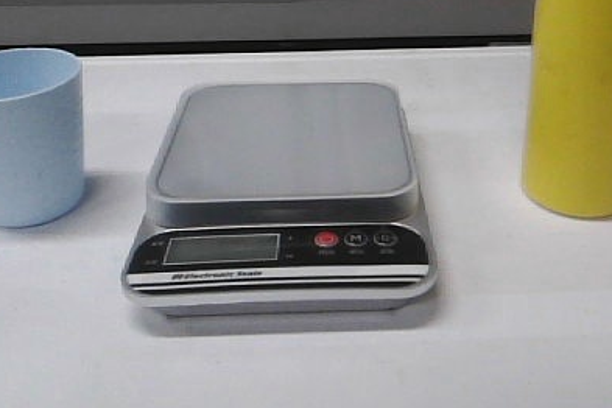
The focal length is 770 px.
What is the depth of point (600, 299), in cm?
36.6
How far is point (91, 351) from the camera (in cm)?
33.9
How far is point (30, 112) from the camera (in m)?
0.39
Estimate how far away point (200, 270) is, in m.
0.35
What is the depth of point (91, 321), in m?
0.36
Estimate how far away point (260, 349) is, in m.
0.34
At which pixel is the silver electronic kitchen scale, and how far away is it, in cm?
(234, 226), 38.5 cm
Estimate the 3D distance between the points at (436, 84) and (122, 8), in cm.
27.9
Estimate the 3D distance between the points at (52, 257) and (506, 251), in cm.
23.9
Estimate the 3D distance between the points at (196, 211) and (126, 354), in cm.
7.7
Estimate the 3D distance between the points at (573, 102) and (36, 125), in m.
0.28
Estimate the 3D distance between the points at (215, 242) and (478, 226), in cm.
14.4
